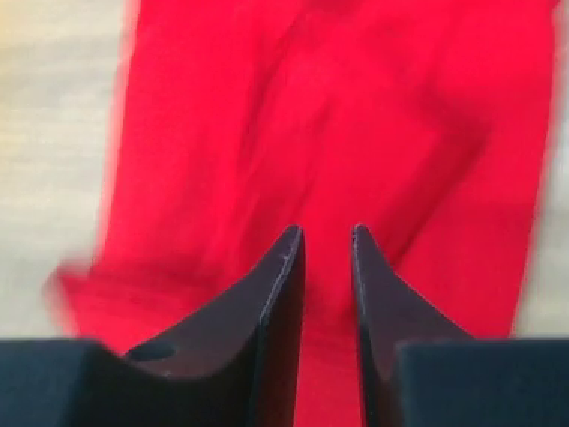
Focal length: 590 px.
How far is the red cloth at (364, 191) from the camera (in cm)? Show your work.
Real size ≈ 19.3 cm
Edges: (118, 134), (531, 231)
Size in pixels = √((531 − 118)² + (231 − 134)²) = 424 px
Depth = focal length × real size / size in pixels = 590 × 19.3 / 424 = 26.9 cm
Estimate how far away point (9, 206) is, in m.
0.322
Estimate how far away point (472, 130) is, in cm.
23.4
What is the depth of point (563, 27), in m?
0.225
